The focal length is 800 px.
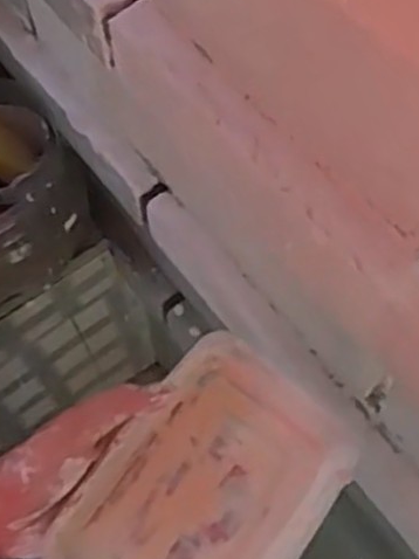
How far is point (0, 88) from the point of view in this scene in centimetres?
100.5

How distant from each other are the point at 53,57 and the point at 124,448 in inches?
25.33

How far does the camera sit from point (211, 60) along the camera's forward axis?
0.60m

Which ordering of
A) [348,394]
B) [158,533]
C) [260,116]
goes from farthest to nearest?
1. [348,394]
2. [260,116]
3. [158,533]

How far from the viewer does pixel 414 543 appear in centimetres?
75.6

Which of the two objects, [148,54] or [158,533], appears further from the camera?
[148,54]

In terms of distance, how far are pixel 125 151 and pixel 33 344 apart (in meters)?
0.44

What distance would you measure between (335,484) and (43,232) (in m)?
0.58

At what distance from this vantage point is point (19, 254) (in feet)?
3.18

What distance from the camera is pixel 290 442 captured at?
20.00 inches

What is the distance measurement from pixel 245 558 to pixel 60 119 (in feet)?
2.01

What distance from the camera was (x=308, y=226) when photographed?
0.54m

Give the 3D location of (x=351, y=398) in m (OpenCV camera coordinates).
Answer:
(0.133, 0.110, 0.769)

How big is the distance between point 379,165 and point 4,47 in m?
0.61

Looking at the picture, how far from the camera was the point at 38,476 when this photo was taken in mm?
428

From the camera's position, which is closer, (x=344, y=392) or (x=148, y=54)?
(x=148, y=54)

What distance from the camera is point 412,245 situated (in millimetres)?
518

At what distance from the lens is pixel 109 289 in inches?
49.34

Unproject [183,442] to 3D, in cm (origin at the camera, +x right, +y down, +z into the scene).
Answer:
(-1.6, 9.9, 50.1)

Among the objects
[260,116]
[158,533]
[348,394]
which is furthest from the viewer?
[348,394]

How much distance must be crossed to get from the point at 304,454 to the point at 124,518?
115 millimetres

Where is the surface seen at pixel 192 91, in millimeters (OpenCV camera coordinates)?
(-13, -145, 606)

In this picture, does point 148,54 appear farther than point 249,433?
Yes
